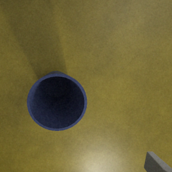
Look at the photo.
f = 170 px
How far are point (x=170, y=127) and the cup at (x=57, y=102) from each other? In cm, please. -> Around 22.0 centimeters.
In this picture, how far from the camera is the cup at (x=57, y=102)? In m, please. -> I'd estimate 0.261 meters.
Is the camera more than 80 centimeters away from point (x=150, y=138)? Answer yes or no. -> No.
